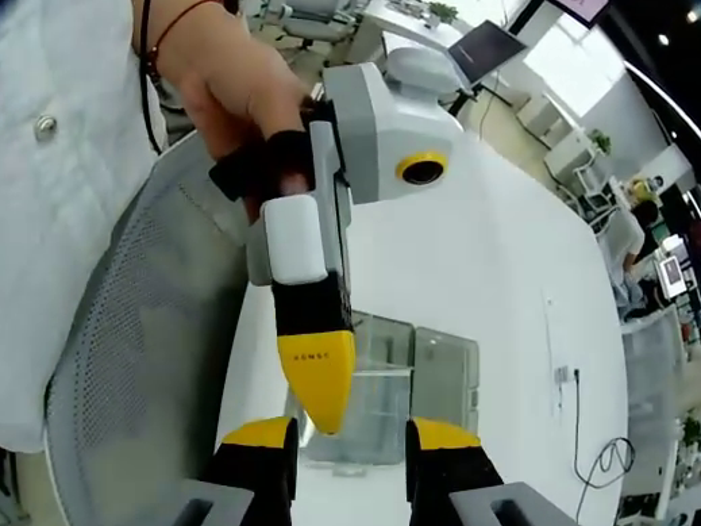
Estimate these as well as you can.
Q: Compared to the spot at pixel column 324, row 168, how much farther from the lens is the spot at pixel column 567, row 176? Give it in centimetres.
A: Approximately 276.6 cm
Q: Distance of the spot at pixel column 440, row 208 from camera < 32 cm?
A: No
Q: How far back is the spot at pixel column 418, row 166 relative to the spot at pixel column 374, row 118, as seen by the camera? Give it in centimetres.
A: Approximately 2.9 cm
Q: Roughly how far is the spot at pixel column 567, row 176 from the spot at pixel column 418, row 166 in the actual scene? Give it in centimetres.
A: Approximately 412.3 cm
